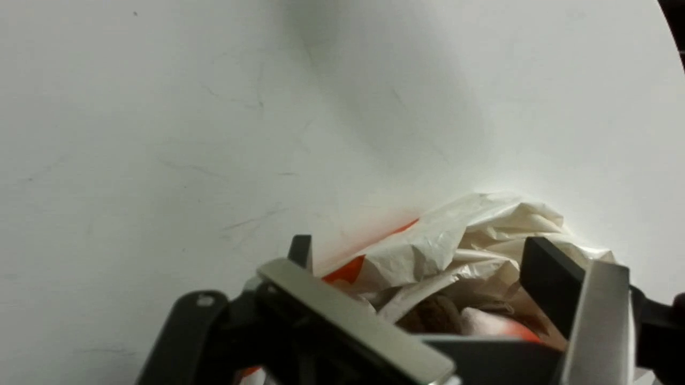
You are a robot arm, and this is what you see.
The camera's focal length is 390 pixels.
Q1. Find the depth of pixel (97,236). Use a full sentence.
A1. From where the picture was taken, pixel (97,236) is about 200 mm away.

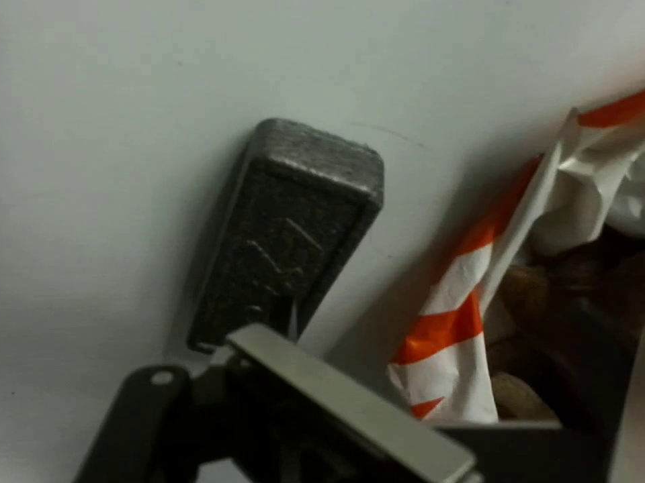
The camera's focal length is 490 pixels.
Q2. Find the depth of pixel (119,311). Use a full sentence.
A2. From where the picture was taken, pixel (119,311) is about 273 mm away.

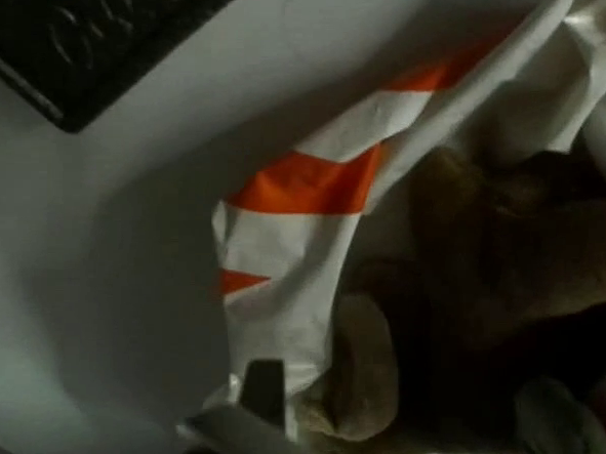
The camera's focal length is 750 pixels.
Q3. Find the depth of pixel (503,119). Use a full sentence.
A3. From where the picture was taken, pixel (503,119) is about 218 mm away.

